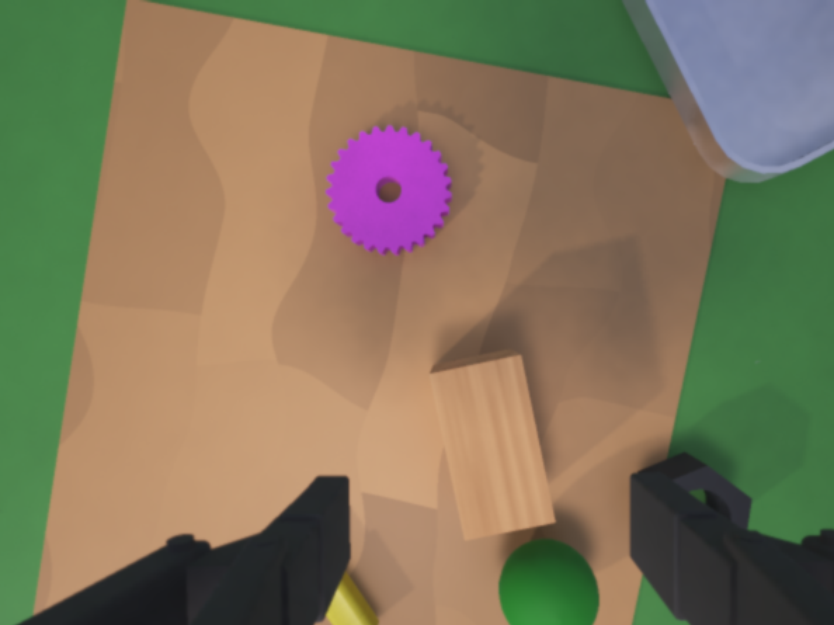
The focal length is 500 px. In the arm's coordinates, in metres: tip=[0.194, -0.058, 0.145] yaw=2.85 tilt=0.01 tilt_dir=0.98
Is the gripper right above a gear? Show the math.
Gear: at (384, 167)
Where the gripper would land: (479, 457)
Gap right in the image ≈ -0.036 m
Gap up in the image ≈ 0.114 m
Image right, in the arm's axes = (cos(yaw), sin(yaw)) = (cos(2.85), sin(2.85)) = (-0.958, 0.287)
Image up, in the arm's axes = (-sin(yaw), cos(yaw)) = (-0.287, -0.958)
Move = gap right × image right + gap up × image up = -0.036 × (-0.958, 0.287) + 0.114 × (-0.287, -0.958) = (0.002, -0.120) m
Goal = tip + move = (0.194, -0.058) + (0.002, -0.120) = (0.196, -0.178) m
Length of the move = √(0.002² + (-0.120)²) = 0.120 m
Lined up (within 0.02 m)? 0.120 ≥ 0.02, so no
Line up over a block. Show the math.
Block: at (492, 444)
Where the gripper would land: (479, 457)
Gap right in the image ≈ 0.005 m
Gap up in the image ≈ 0.005 m
Image right, in the arm's axes = (cos(yaw), sin(yaw)) = (cos(2.85), sin(2.85)) = (-0.958, 0.287)
Image up, in the arm's axes = (-sin(yaw), cos(yaw)) = (-0.287, -0.958)
Move = gap right × image right + gap up × image up = 0.005 × (-0.958, 0.287) + 0.005 × (-0.287, -0.958) = (-0.006, -0.003) m
Goal = tip + move = (0.194, -0.058) + (-0.006, -0.003) = (0.188, -0.061) m
Length of the move = √((-0.006)² + (-0.003)²) = 0.007 m
Lined up before moving (within 0.02 m)? 0.007 < 0.02, so yes
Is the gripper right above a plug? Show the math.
Plug: at (351, 614)
Where the gripper would land: (479, 457)
Gap right in the image ≈ -0.054 m
Gap up in the image ≈ -0.073 m
Image right, in the arm's axes = (cos(yaw), sin(yaw)) = (cos(2.85), sin(2.85)) = (-0.958, 0.287)
Image up, in the arm's axes = (-sin(yaw), cos(yaw)) = (-0.287, -0.958)
Move = gap right × image right + gap up × image up = -0.054 × (-0.958, 0.287) + (-0.073) × (-0.287, -0.958) = (0.073, 0.054) m
Goal = tip + move = (0.194, -0.058) + (0.073, 0.054) = (0.267, -0.004) m
Length of the move = √(0.073² + 0.054²) = 0.091 m
Lined up (within 0.02 m)? 0.091 ≥ 0.02, so no
